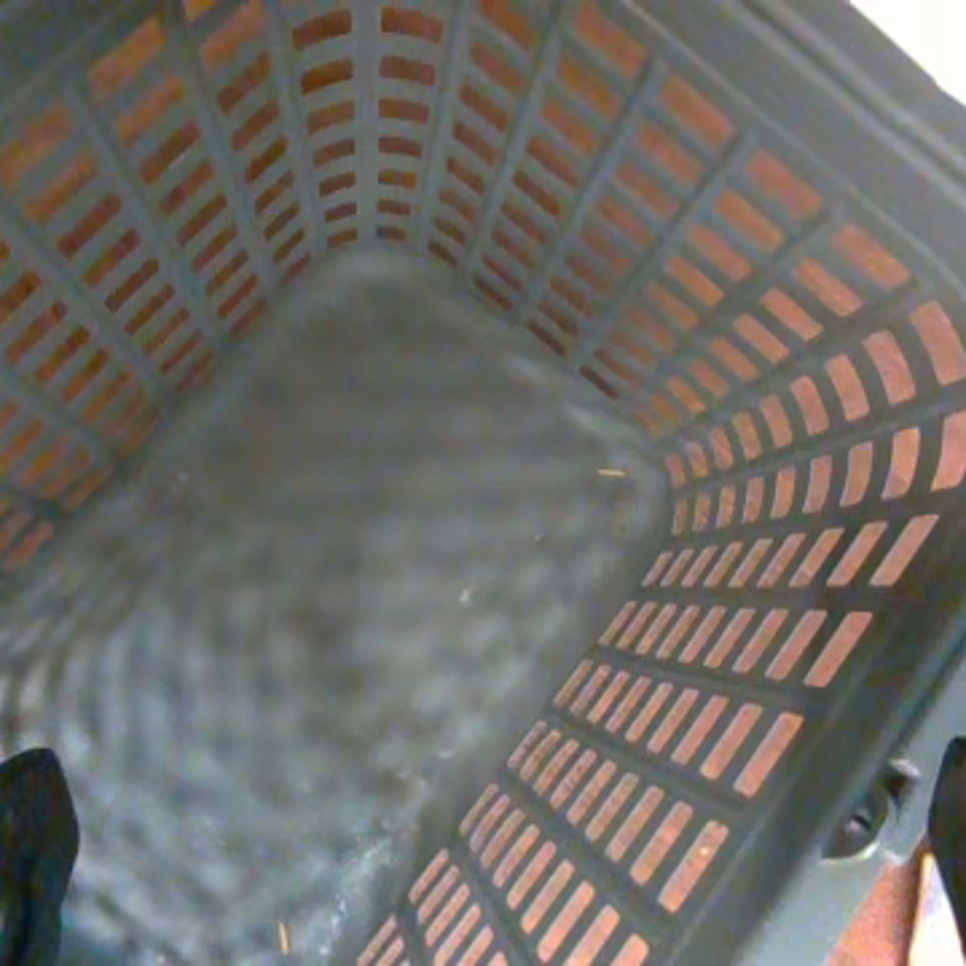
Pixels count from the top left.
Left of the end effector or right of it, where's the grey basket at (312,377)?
Left
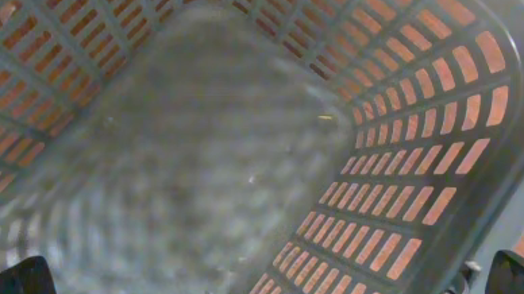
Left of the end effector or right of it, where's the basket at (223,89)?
Left
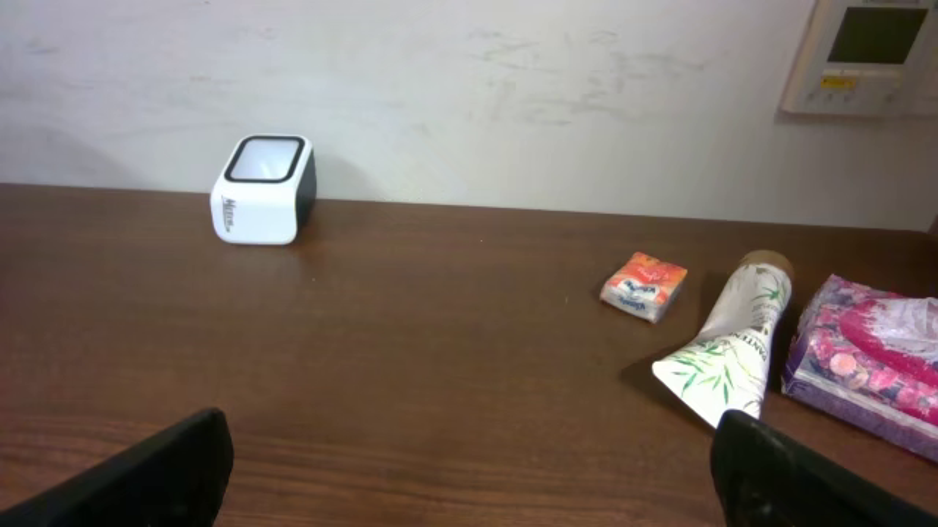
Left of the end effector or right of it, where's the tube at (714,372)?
Right
